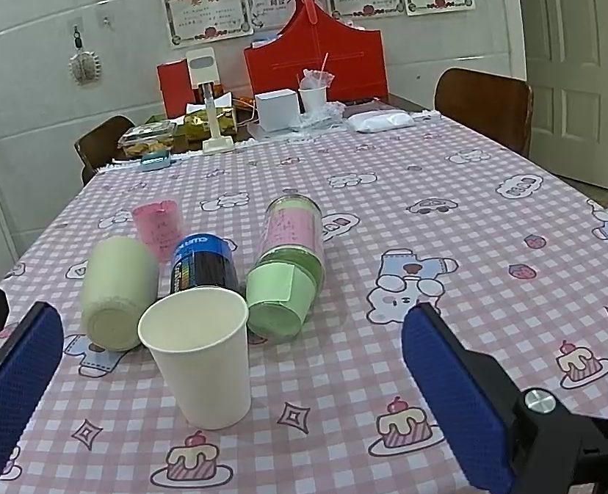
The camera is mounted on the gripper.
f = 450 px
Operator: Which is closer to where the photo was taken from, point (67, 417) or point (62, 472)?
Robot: point (62, 472)
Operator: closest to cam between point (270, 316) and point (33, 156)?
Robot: point (270, 316)
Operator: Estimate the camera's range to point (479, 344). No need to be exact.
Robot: 0.35 meters
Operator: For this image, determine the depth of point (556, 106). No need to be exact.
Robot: 2.22 meters
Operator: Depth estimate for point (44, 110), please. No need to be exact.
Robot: 1.36 meters
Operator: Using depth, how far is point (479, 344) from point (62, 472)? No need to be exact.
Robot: 0.33 meters
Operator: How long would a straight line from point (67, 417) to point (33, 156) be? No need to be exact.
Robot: 1.45 meters
